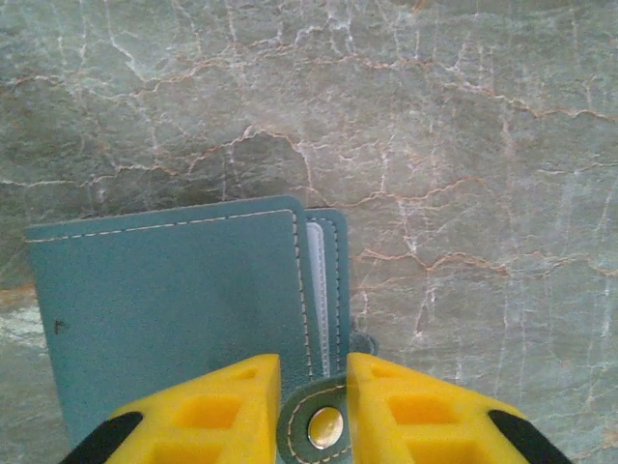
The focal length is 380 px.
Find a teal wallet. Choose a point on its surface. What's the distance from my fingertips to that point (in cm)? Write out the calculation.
Where the fingertips would meet: pixel (314, 370), depth ≈ 9.3 cm
Teal wallet: pixel (157, 299), depth ≈ 9.1 cm
Ahead = object depth - fingertip depth = 9.1 - 9.3 = -0.2 cm
Right of the fingertips ≈ -3.8 cm
Down from the fingertips ≈ -1.8 cm
Straight-line distance = √(ahead² + right² + down²) = √((-0.2)² + (-3.8)² + (-1.8)²) = 4.2 cm
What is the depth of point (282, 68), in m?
0.11
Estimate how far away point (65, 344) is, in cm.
9.0
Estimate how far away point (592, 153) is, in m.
0.13
